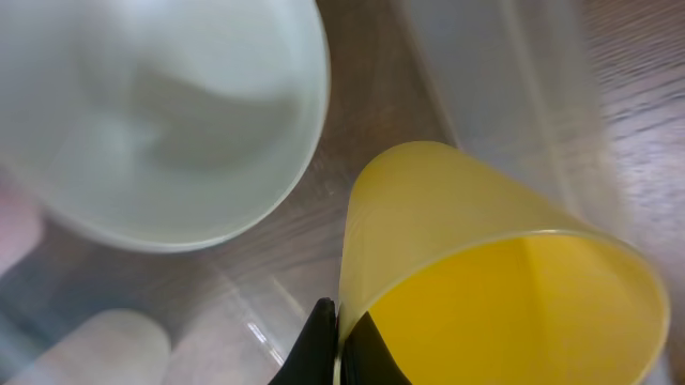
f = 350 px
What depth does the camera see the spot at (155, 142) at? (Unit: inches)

Around 6.1 inches.

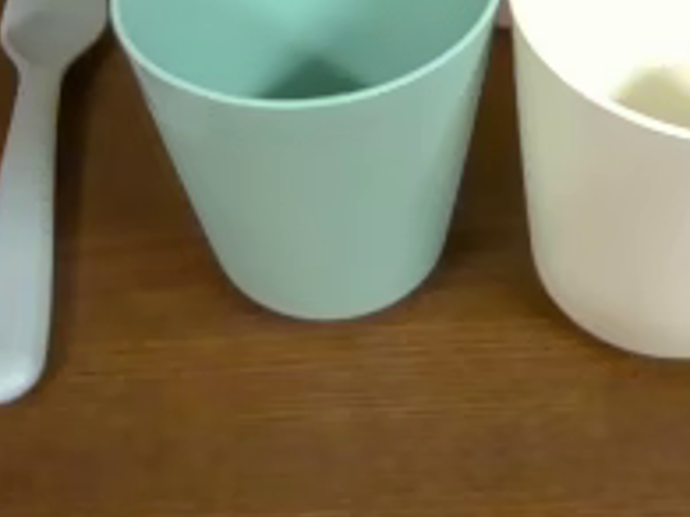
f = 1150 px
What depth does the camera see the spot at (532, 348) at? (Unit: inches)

Around 10.7 inches.

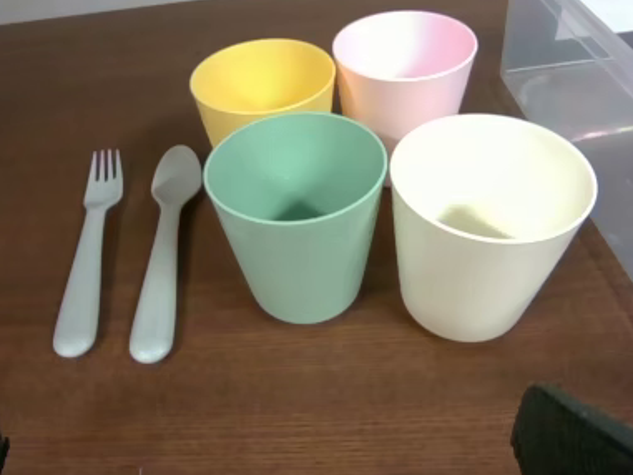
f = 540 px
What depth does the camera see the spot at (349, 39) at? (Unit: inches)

Around 12.0 inches.

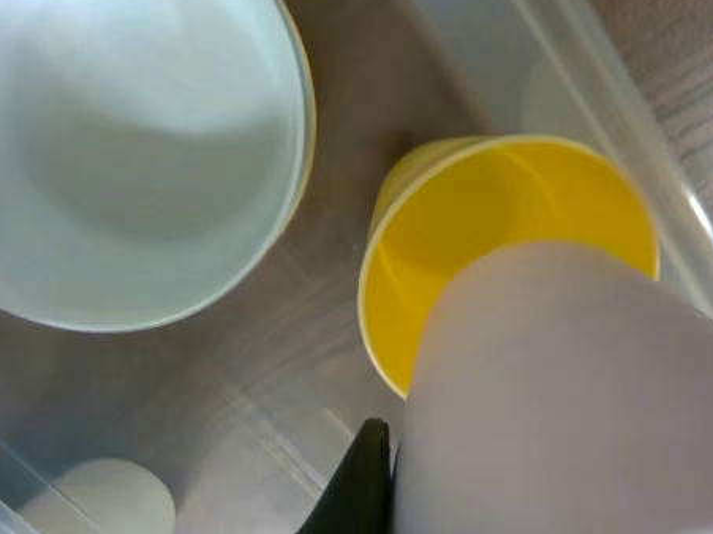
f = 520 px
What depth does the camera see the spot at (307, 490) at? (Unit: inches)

Around 9.9 inches.

